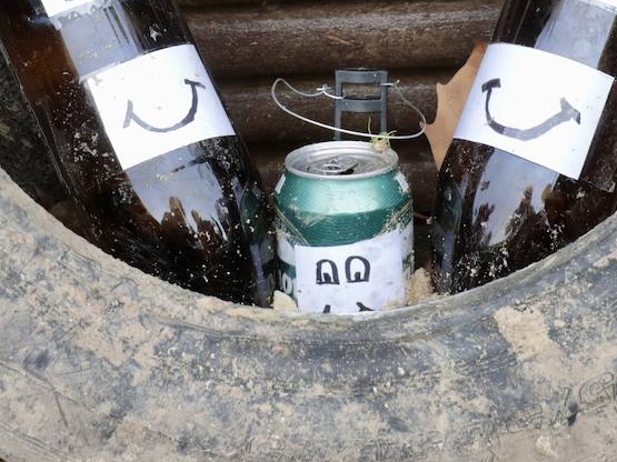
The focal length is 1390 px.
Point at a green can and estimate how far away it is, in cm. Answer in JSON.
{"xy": [344, 228], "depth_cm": 64.9}
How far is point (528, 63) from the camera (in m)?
0.64
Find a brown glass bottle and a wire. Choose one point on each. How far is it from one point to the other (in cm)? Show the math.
Brown glass bottle: at (569, 69), depth ≈ 63.8 cm
Wire: at (336, 97), depth ≈ 72.7 cm
Difference in the image plane ≈ 10.9 cm
Depth difference = 72.7 - 63.8 = 8.9 cm
Total distance = sqrt(difference in the image plane^2 + depth difference^2) = sqrt(10.9^2 + 8.9^2) = 14.1 cm
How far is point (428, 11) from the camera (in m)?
0.77
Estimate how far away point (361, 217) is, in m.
0.65
